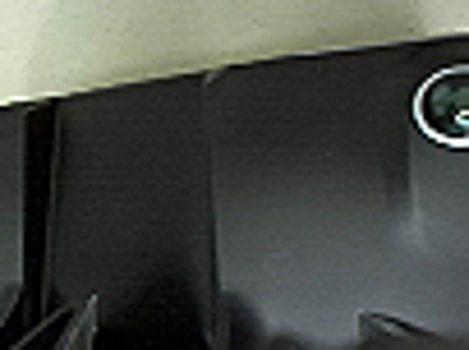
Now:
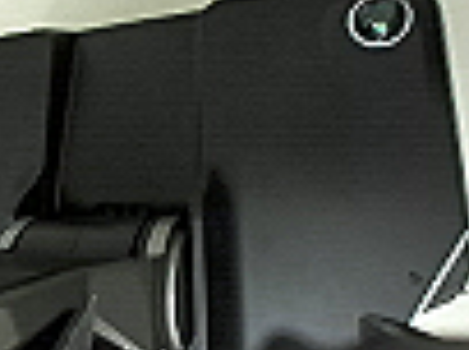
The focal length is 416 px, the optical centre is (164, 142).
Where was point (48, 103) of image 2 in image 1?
[23, 201]
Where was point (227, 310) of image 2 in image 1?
out of view
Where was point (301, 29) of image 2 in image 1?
[346, 114]
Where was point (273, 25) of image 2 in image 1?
[306, 107]
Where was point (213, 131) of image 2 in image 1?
[232, 256]
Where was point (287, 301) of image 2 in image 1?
out of view
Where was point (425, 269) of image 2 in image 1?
out of view
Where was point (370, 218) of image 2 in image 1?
out of view
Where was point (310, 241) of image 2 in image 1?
out of view
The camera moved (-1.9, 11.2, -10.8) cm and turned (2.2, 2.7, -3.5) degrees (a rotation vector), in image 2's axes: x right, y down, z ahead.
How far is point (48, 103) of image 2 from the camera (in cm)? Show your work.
Match in image 1: (23, 201)
Lens distortion: small
Corrected for the turn = (23, 201) rotated by (-2.2, -2.7, 3.5) degrees = (-4, 209)
Parallax in y = 209 - 103 = 106 px
Pixels from centre = 209 - 142 = 67 px
Depth = (focal length × move down - pixels from centre × move ahead) / parallax = (416 × 11.2 - 67 × (-10.8)) / 106 = (4659.2 - (-723.6)) / 106 = 5382.8 / 106 = 50.8 cm
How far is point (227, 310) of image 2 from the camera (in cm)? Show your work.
Match in image 1: out of view, so can't triangulate
Depth ≈ 38.7 cm
